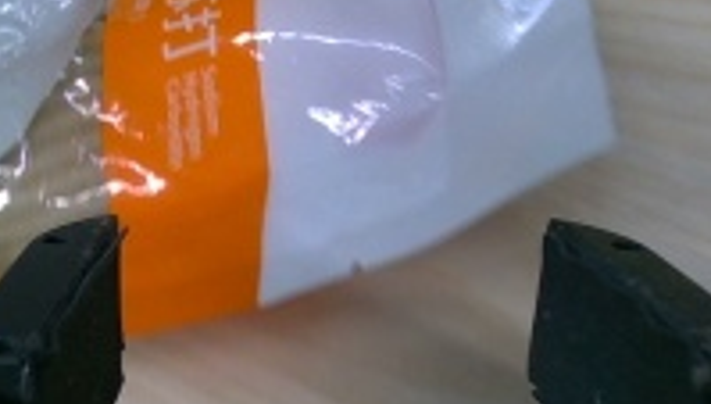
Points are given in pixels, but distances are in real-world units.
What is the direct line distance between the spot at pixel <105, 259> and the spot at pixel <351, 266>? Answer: That's roughly 6.3 cm.
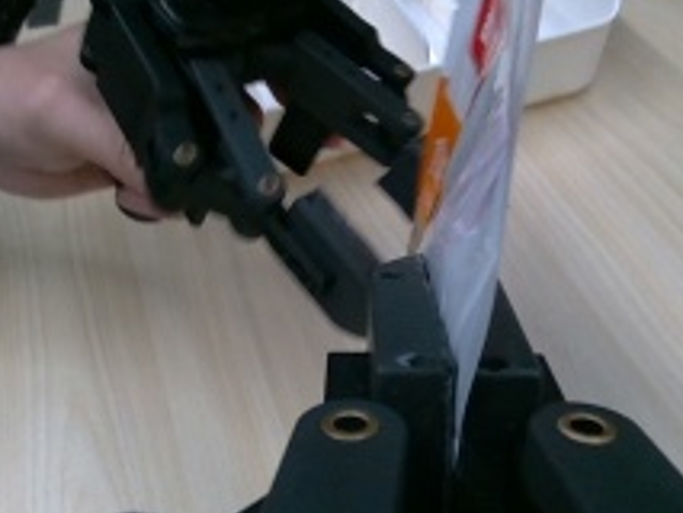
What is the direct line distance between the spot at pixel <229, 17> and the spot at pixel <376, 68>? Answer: That's roughly 5.2 cm.
